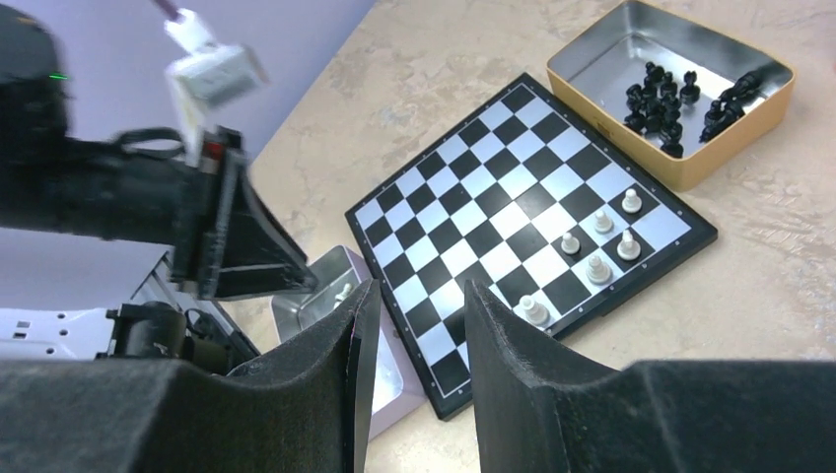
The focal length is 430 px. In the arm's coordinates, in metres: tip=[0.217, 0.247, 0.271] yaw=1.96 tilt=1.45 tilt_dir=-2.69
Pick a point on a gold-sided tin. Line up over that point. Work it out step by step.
Gold-sided tin: at (690, 163)
Going straight down, the gripper lands at: (573, 406)
Offset right in the image: about 0.132 m
Offset up in the image: about 0.170 m
Image right, in the arm's axes = (cos(yaw), sin(yaw)) = (cos(1.96), sin(1.96)) = (-0.379, 0.925)
Image up, in the arm's axes = (-sin(yaw), cos(yaw)) = (-0.925, -0.379)
Move = offset right * image right + offset up * image up = 0.132 * (-0.379, 0.925) + 0.170 * (-0.925, -0.379) = (-0.207, 0.058) m
New position = tip + move = (0.217, 0.247) + (-0.207, 0.058) = (0.010, 0.305) m
Length of the move = sqrt((-0.207)^2 + 0.058^2) = 0.215 m
Lined up before moving (within 0.02 m)? 0.215 >= 0.02, so no
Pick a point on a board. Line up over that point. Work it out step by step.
Board: at (473, 187)
Going straight down, the gripper lands at: (573, 406)
Offset right in the image: about -0.062 m
Offset up in the image: about 0.229 m
Image right, in the arm's axes = (cos(yaw), sin(yaw)) = (cos(1.96), sin(1.96)) = (-0.379, 0.925)
Image up, in the arm's axes = (-sin(yaw), cos(yaw)) = (-0.925, -0.379)
Move = offset right * image right + offset up * image up = -0.062 * (-0.379, 0.925) + 0.229 * (-0.925, -0.379) = (-0.188, -0.144) m
New position = tip + move = (0.217, 0.247) + (-0.188, -0.144) = (0.029, 0.103) m
Length of the move = sqrt((-0.188)^2 + (-0.144)^2) = 0.237 m
Lined up before moving (within 0.02 m)? 0.237 >= 0.02, so no
